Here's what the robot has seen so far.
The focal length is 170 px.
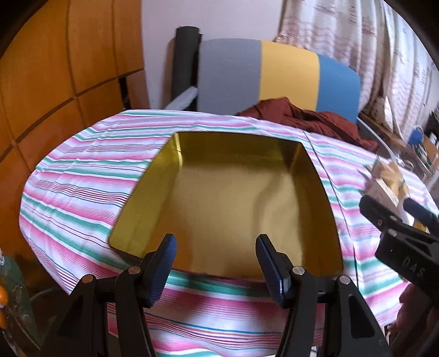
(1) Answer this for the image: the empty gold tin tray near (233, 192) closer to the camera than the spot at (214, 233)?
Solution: No
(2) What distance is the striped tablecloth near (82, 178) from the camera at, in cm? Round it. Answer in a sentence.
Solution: It's 31 cm away.
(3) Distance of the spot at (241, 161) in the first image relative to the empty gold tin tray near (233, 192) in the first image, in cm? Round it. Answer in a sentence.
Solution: The distance is about 9 cm.
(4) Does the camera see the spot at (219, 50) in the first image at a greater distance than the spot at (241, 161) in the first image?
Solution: Yes
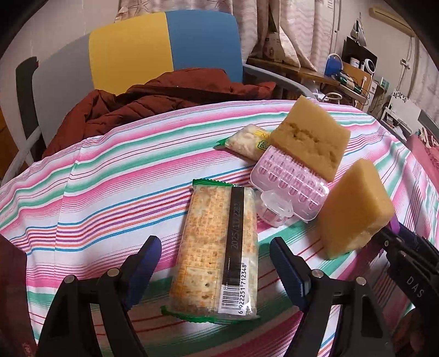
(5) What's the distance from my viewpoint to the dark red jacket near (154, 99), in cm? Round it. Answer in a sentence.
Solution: I'd estimate 33 cm.
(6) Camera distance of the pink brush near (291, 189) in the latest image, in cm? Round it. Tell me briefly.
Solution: About 12 cm from the camera.
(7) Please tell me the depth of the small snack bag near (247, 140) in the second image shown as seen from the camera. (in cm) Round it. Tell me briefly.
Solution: Estimated at 18 cm.
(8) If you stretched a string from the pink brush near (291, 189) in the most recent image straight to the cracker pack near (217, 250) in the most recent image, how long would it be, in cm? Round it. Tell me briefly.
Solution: Estimated: 7 cm.
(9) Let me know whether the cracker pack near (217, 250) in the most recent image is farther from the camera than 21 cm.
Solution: No
